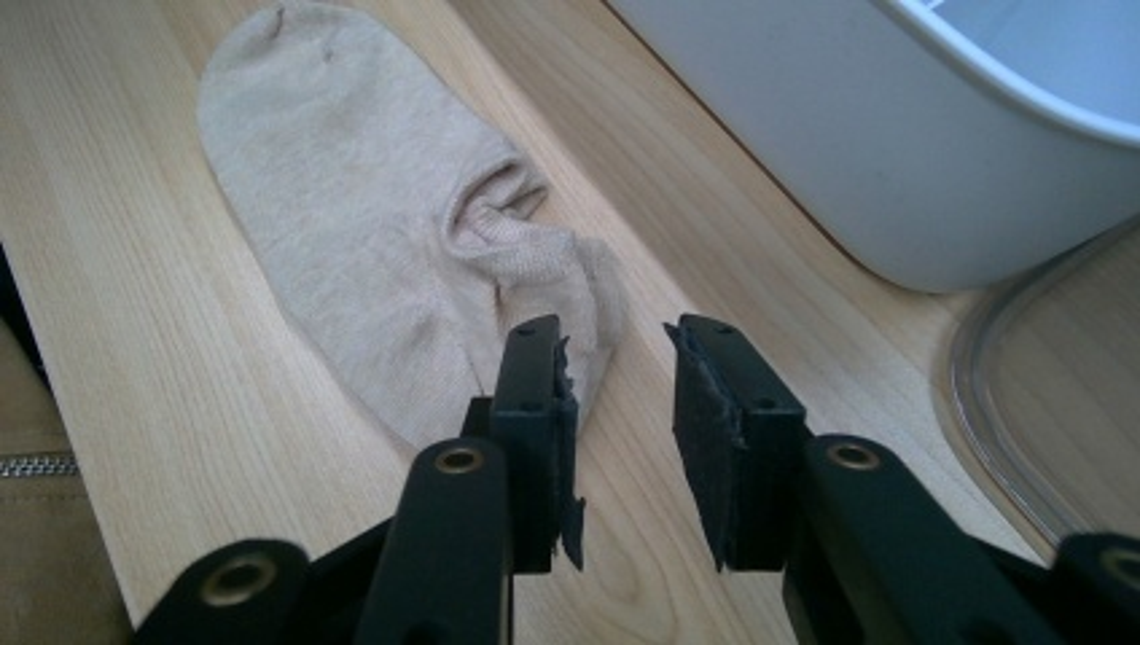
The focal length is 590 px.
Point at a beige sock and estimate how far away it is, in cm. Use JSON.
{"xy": [383, 189], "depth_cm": 19.2}
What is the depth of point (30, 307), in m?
0.189
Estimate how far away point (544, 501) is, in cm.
7.5
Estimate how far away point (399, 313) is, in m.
0.177
